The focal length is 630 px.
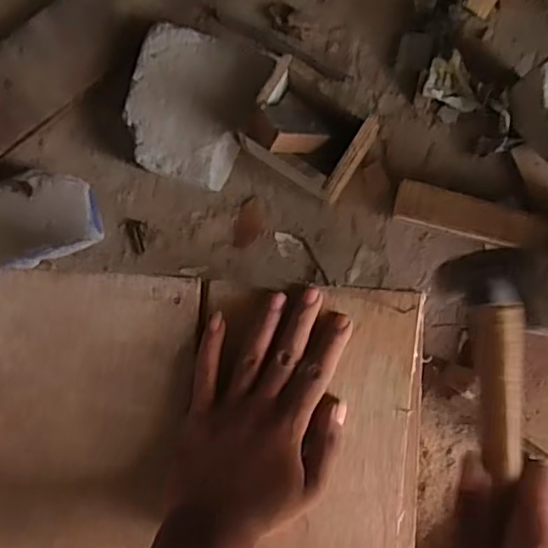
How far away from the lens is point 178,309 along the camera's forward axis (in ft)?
1.435

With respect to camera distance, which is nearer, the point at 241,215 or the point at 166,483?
the point at 166,483

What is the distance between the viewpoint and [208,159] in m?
0.921

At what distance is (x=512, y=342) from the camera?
30.8cm

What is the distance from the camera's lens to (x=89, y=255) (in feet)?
3.153

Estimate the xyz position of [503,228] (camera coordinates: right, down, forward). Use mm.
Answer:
(338, -66, 922)

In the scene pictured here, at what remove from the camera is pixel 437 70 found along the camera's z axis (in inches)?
37.68

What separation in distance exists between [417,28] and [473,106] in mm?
142

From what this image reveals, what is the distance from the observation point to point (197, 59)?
0.921m

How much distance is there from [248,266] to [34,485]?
1.896 feet

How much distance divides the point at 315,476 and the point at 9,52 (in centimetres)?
80.6

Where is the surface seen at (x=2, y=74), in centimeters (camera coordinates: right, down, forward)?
(-37.5, -27.3, 95.6)

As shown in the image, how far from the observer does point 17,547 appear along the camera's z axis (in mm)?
421

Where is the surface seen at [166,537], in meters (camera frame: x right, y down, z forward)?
(-0.063, 0.156, 0.367)

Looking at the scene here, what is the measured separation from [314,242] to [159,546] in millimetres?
652

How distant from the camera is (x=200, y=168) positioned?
3.010ft

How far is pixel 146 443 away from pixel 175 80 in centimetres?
61.8

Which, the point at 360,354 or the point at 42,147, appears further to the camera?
the point at 42,147

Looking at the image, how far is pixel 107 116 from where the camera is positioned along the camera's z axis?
991 mm

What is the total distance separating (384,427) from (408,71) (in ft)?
2.288

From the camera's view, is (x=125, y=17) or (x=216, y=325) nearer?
(x=216, y=325)
